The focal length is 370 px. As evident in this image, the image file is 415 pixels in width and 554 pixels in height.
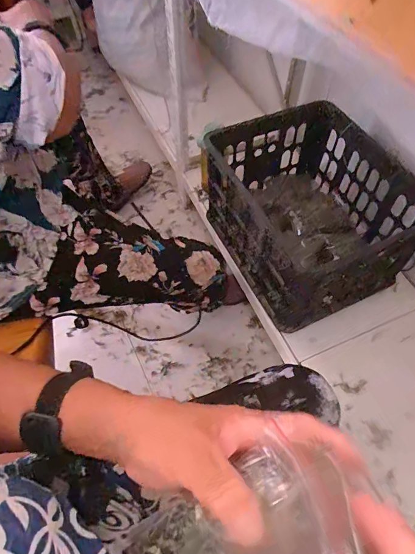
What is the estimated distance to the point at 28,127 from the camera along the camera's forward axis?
397 millimetres

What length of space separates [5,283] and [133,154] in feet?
3.381

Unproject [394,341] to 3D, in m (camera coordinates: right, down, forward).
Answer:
(0.432, 0.150, 0.837)

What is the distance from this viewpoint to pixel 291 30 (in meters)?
1.063

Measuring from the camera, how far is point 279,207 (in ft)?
3.623

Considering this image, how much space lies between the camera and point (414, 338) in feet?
2.782

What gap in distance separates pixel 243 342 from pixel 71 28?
1.197m

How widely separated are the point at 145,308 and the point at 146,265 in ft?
1.651

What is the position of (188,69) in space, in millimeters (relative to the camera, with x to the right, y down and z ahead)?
(-62, -679, 1238)

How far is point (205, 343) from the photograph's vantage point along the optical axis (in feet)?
3.323

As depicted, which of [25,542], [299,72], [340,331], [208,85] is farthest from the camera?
[208,85]

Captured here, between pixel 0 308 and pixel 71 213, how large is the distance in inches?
6.85

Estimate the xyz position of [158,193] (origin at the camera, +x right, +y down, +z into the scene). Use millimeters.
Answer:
(-175, -297, 1342)

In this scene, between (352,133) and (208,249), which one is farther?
(352,133)

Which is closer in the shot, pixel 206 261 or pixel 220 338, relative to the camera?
pixel 206 261

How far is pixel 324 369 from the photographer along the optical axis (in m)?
0.808

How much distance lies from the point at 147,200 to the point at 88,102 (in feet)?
1.827

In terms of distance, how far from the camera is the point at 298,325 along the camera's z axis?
858mm

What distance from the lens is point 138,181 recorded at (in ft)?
4.356

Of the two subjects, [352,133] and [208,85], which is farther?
[208,85]

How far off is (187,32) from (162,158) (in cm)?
45.9

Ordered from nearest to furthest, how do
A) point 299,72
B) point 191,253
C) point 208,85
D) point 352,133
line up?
point 191,253 < point 352,133 < point 299,72 < point 208,85

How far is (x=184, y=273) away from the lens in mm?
617
